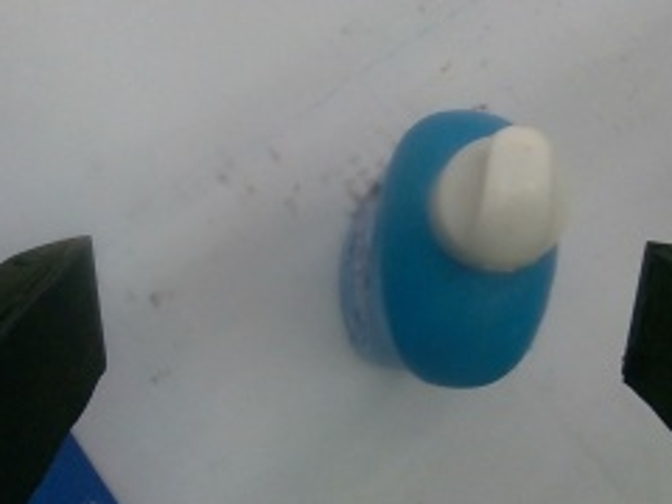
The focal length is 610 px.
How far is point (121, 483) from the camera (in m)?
0.318
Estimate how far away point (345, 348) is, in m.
0.330
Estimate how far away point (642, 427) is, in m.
0.326
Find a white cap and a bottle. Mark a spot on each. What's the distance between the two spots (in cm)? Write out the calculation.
White cap: at (499, 214), depth ≈ 14.3 cm
Bottle: at (449, 253), depth ≈ 15.7 cm
Difference across the image ≈ 1.3 cm
Depth difference = 15.7 - 14.3 = 1.4 cm
Distance = √(difference across the image² + depth difference²) = √(1.3² + 1.4²) = 1.9 cm
